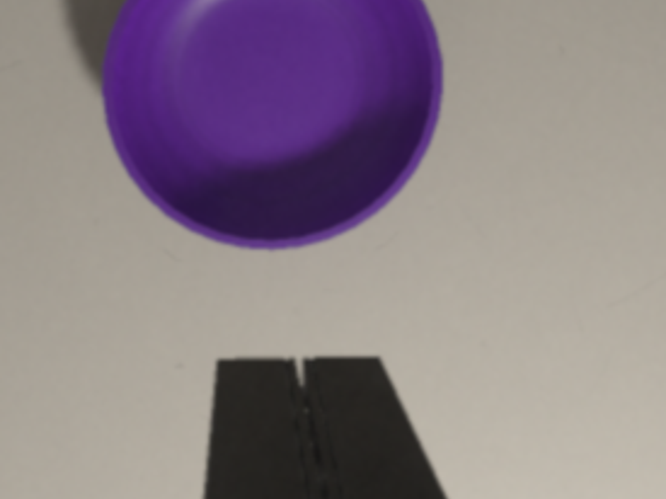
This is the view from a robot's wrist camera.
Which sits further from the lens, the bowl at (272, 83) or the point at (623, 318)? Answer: That's the point at (623, 318).
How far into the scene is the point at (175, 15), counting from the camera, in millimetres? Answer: It's about 291 mm away.
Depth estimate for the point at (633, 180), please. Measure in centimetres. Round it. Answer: Around 34 cm.
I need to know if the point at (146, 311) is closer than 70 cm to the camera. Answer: yes
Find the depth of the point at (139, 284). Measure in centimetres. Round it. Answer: Close to 33 cm.
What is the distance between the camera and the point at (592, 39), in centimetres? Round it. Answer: Roughly 32 cm from the viewpoint.
